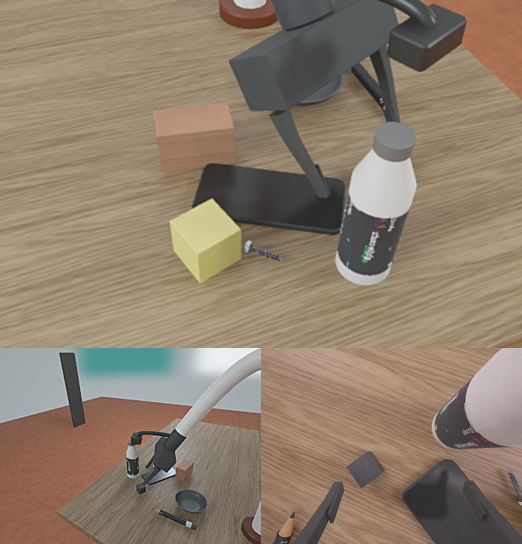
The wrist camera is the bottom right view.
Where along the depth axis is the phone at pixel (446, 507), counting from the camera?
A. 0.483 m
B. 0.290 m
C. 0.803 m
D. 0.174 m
D
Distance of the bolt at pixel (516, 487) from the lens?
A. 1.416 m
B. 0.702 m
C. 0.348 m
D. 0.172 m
D
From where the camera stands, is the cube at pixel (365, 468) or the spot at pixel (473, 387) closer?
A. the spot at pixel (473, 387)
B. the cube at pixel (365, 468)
A
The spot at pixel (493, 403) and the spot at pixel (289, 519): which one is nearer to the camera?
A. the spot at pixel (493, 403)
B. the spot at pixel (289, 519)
A
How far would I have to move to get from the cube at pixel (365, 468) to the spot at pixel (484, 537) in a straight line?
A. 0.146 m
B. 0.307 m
A
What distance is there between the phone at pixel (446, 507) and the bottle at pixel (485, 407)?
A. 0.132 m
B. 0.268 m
A
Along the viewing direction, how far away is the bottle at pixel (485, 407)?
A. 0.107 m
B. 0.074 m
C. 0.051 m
B
